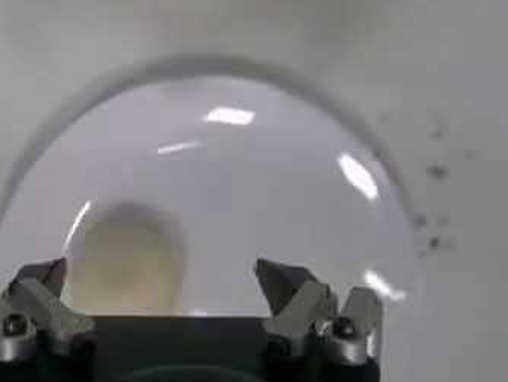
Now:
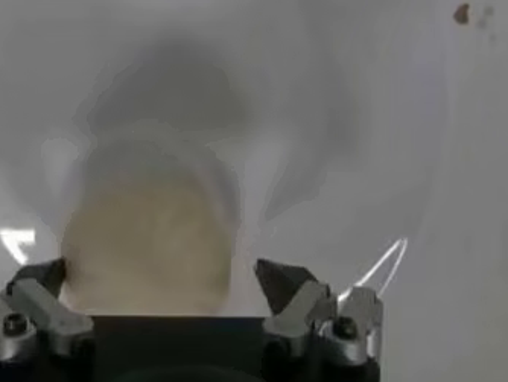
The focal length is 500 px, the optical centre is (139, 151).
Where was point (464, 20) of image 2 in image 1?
[438, 248]
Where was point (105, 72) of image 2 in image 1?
[197, 273]
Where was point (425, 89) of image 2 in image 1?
[410, 295]
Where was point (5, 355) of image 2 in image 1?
on the gripper
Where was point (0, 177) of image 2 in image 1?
hidden
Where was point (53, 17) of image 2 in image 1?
[166, 235]
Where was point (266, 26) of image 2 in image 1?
[304, 247]
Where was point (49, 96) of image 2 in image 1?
[159, 287]
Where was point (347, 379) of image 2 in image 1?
on the gripper
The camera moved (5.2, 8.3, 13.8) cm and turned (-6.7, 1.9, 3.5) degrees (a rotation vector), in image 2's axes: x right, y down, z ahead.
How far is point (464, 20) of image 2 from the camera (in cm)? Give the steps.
In image 1: (438, 248)
Lens distortion: small
Without the rotation = (438, 248) rotated by (6.7, -1.9, -3.5) degrees = (416, 170)
Parallax in y = 170 - 20 = 150 px
Pixels from centre = 170 - 151 = 19 px
Depth = (focal length * move down - pixels from centre * move ahead) / parallax = (500 * 8.3 - 19 * 13.8) / 150 = (4150 - 262.2) / 150 = 3887.8 / 150 = 25.9 cm
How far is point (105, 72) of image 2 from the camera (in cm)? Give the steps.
In image 1: (197, 273)
Lens distortion: small
Without the rotation = (197, 273) rotated by (6.7, -1.9, -3.5) degrees = (185, 209)
Parallax in y = 209 - 72 = 137 px
Pixels from centre = 209 - 151 = 58 px
Depth = (focal length * move down - pixels from centre * move ahead) / parallax = (500 * 8.3 - 58 * 13.8) / 137 = (4150 - 800.4) / 137 = 3349.6 / 137 = 24.4 cm
